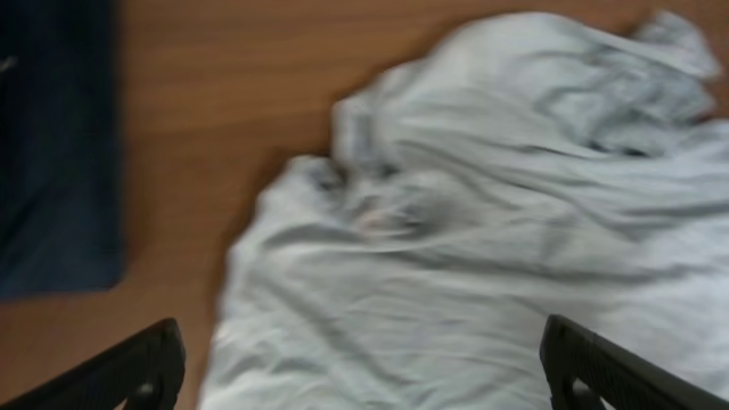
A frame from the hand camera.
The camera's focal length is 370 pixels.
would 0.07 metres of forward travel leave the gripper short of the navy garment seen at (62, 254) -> Yes
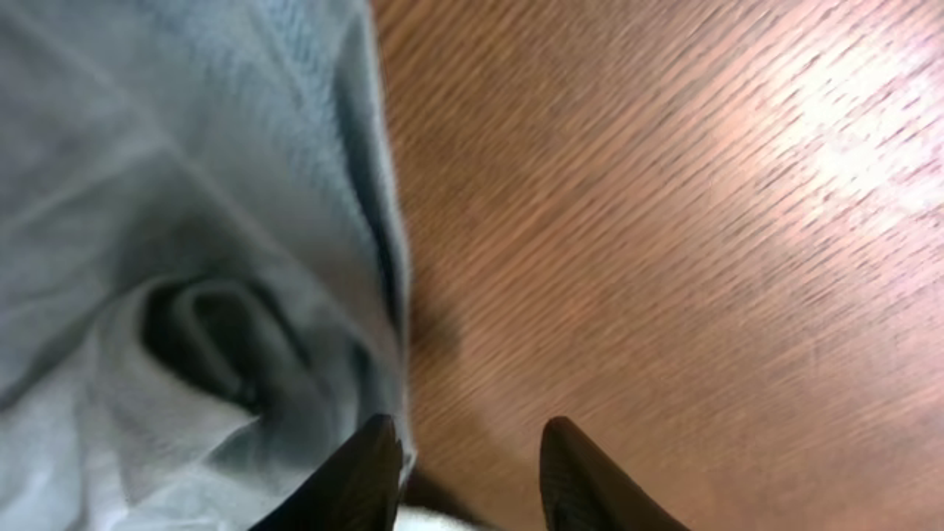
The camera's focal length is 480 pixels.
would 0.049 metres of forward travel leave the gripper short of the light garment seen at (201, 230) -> No
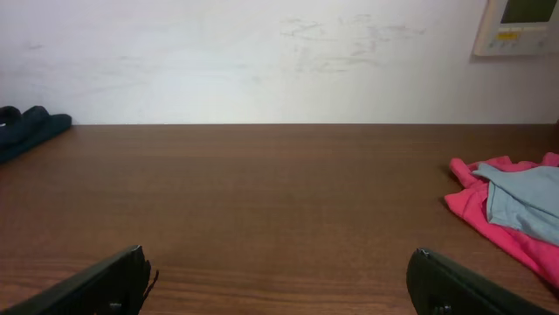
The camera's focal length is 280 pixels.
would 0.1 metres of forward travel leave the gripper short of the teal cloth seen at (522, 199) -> Yes
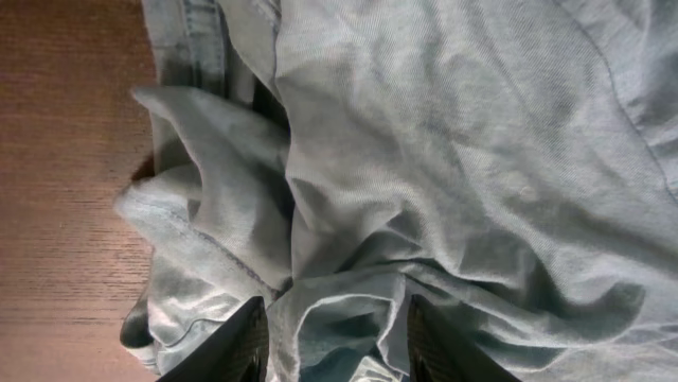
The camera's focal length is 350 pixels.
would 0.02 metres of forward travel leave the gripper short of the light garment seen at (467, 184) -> Yes
